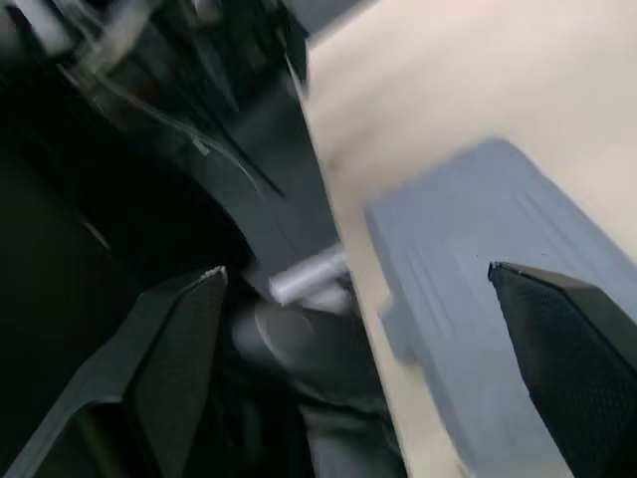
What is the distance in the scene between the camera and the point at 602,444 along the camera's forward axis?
0.208 feet

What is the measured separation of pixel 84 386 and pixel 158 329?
0.013 metres

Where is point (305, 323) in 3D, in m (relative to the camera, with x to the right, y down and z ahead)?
(-0.018, 0.100, 0.476)

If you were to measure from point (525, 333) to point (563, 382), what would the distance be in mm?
16

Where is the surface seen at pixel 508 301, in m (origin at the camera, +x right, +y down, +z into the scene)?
(0.047, 0.015, 0.096)

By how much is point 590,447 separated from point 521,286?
3.4 cm

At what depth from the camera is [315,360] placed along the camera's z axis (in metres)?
0.467

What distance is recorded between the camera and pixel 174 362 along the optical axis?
6.9 centimetres

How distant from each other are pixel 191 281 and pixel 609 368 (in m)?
0.078

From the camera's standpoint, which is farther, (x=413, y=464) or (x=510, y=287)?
(x=413, y=464)

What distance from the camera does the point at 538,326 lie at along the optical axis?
8.1cm

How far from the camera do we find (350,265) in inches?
12.41

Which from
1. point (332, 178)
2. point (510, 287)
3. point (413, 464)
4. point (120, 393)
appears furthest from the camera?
point (332, 178)

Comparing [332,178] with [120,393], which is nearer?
[120,393]

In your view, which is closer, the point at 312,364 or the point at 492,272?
the point at 492,272

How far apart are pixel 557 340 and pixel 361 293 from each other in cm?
20.1

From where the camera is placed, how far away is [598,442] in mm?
64

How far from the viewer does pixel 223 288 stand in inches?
4.12

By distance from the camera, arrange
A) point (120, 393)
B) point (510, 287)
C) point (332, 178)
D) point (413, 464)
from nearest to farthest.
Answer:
1. point (120, 393)
2. point (510, 287)
3. point (413, 464)
4. point (332, 178)

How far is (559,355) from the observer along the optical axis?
7.4cm

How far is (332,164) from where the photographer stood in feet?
1.413

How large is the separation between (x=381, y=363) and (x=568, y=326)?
169 mm

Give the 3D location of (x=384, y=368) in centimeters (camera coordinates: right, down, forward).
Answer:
(3.8, 7.5, 22.7)
